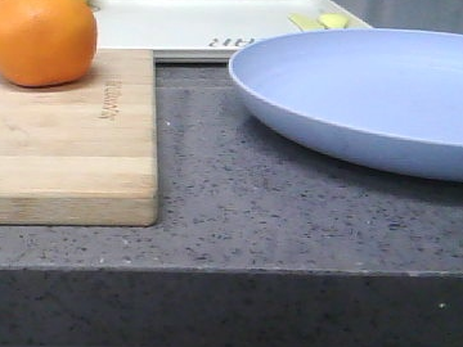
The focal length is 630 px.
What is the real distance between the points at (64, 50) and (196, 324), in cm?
19.1
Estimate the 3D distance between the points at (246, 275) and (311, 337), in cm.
4.0
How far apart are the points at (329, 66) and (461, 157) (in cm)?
20.3
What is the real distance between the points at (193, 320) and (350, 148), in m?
0.11
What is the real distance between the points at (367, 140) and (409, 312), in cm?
7.9
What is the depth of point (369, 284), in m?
0.25
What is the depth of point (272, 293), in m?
0.25
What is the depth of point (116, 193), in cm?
26.9
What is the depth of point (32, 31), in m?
0.37
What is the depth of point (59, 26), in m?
0.37
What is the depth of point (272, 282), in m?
0.24
